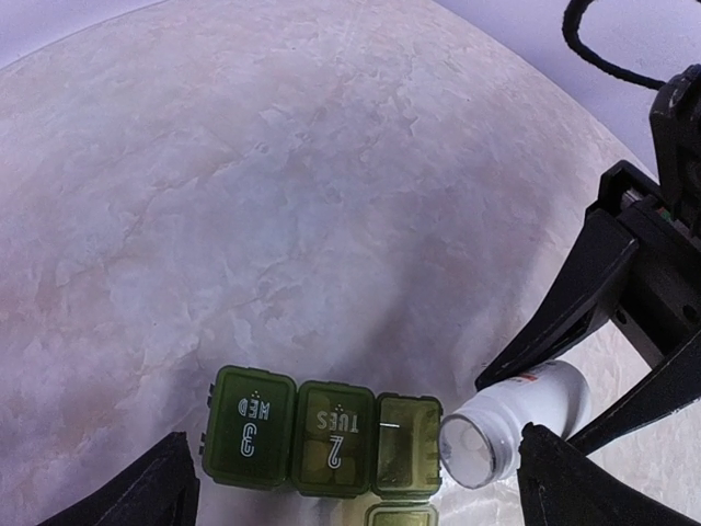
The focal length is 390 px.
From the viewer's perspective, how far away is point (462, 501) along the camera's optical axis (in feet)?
0.480

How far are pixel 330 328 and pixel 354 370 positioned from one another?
0.022m

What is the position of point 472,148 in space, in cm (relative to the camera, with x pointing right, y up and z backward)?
(9.3, 8.8, -27.9)

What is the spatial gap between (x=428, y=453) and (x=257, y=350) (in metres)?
0.081

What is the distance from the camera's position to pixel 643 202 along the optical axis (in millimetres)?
112

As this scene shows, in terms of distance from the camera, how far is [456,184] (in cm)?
24.9

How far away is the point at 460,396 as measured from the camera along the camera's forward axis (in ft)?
0.567

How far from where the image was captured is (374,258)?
19.9 cm

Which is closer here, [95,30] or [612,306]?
[612,306]

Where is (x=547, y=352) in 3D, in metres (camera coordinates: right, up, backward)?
(0.073, -0.033, -0.130)

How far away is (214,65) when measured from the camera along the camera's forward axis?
245 millimetres

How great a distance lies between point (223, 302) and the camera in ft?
0.536

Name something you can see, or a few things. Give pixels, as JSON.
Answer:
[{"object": "small white plastic bottle", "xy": [526, 416]}]

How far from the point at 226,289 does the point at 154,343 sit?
40 mm

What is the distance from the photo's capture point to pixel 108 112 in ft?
0.646

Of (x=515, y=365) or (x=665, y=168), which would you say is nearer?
(x=665, y=168)

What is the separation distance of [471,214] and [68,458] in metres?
0.252

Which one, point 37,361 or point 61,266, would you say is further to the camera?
point 61,266
